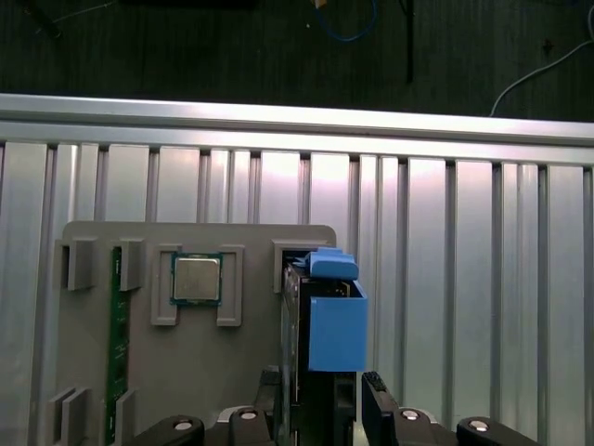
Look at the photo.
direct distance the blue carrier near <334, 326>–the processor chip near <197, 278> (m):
0.159
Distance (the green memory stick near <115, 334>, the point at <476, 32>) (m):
1.348
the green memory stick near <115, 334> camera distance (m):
0.251
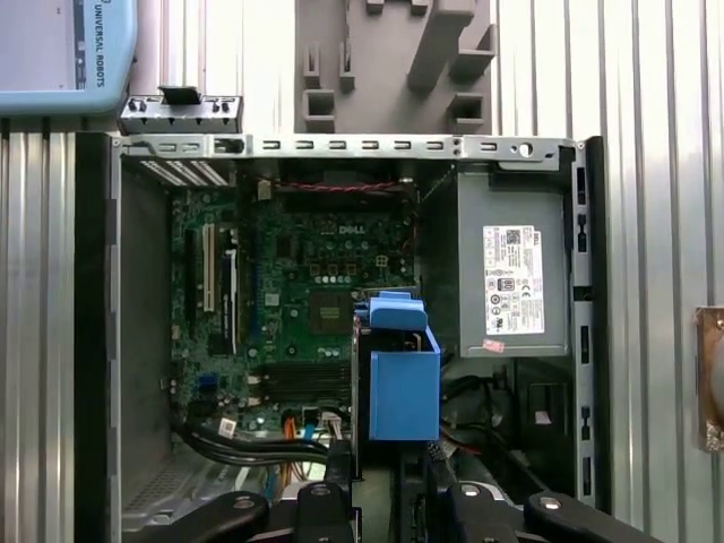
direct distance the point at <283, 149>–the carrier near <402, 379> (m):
0.215
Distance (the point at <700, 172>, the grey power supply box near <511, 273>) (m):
0.340
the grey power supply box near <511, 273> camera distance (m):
0.320
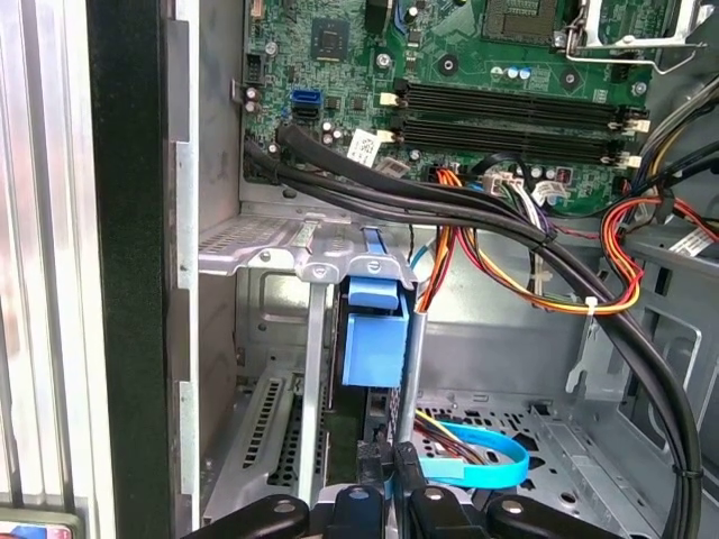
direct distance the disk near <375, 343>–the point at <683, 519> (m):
0.171
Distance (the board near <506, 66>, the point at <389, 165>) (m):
0.099
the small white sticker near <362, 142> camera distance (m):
0.210
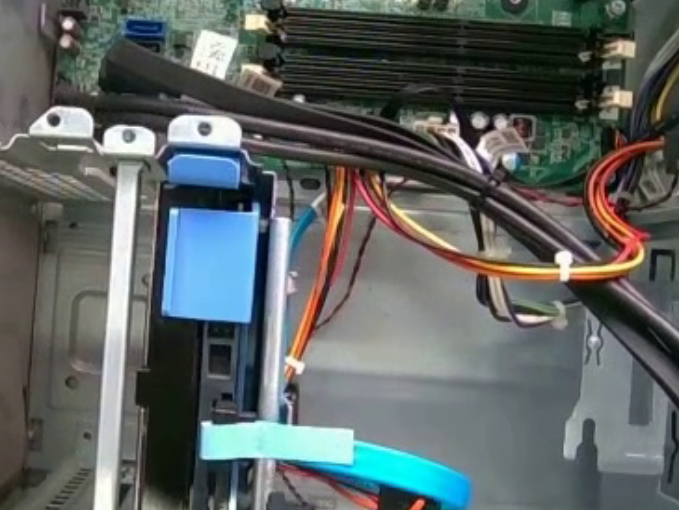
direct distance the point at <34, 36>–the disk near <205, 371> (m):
0.178
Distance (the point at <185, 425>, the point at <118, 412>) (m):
0.017
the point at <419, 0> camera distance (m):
0.324
